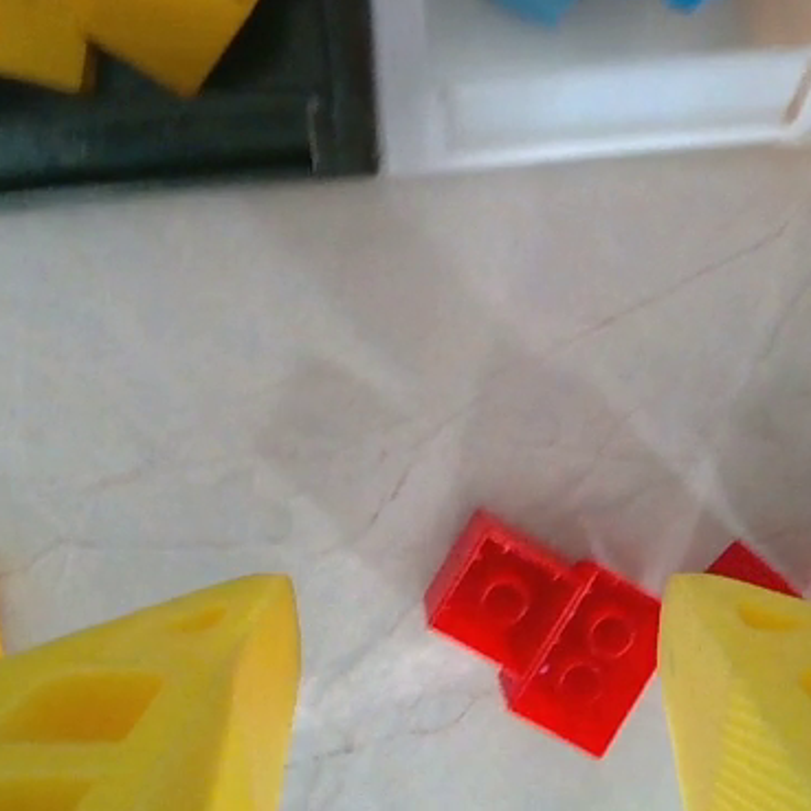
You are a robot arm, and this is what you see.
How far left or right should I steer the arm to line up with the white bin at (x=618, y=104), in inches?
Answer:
Right: 1.4 inches
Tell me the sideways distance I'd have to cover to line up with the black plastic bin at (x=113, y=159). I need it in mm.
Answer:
Left: 84 millimeters
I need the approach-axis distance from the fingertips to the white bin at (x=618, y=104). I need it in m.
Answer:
About 0.139 meters
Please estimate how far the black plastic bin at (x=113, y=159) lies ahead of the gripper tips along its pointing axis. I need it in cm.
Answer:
About 12.6 centimeters
